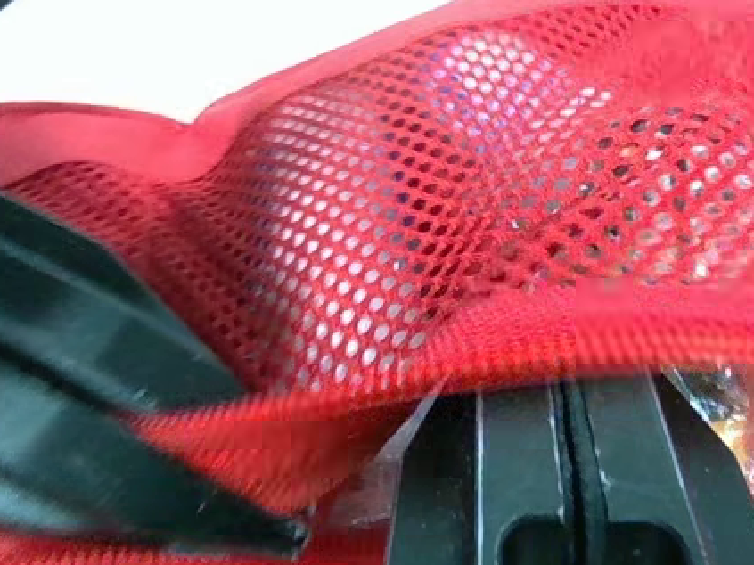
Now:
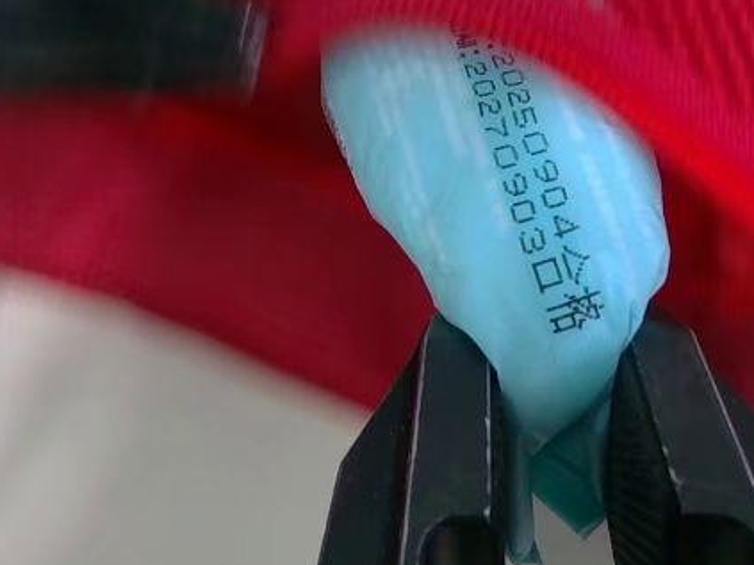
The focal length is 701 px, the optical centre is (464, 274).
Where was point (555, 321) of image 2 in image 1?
out of view
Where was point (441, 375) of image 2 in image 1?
on the gripper
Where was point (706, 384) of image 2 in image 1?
on the gripper
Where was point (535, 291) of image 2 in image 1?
out of view
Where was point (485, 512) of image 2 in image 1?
on the gripper
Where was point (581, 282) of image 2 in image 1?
out of view
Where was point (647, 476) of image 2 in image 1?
on the gripper
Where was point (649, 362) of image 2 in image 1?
on the gripper
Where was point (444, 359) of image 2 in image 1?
on the gripper
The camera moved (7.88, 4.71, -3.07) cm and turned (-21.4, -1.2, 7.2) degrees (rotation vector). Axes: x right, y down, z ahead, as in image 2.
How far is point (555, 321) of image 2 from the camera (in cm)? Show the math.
Same point in image 1: out of view, so can't triangulate
Depth ≈ 7.3 cm
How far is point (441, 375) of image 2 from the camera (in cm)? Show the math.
Same point in image 1: it moves with the camera, so can't triangulate
Depth ≈ 6.8 cm
